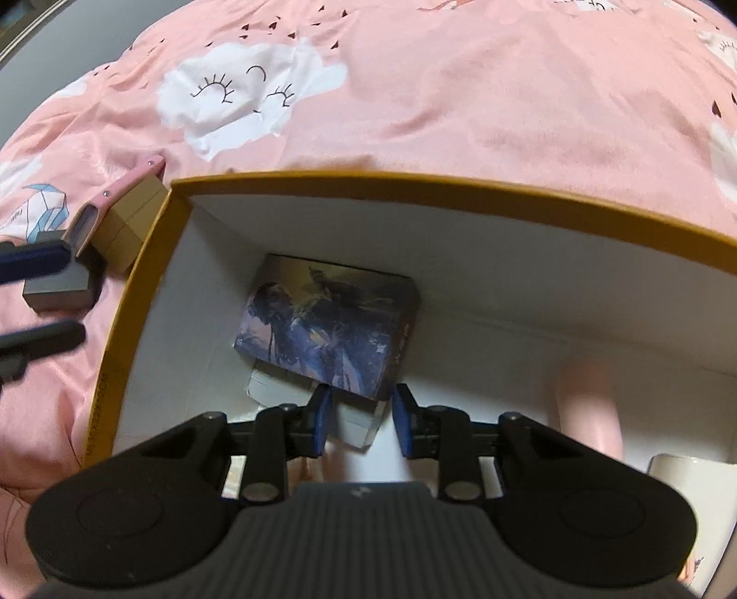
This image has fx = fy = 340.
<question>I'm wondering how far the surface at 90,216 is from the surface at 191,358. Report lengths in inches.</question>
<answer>6.2</answer>
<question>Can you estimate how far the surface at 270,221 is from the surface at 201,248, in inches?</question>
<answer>1.4</answer>
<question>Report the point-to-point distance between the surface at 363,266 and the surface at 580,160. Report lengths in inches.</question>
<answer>4.8</answer>
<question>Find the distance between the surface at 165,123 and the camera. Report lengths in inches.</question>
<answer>10.9</answer>
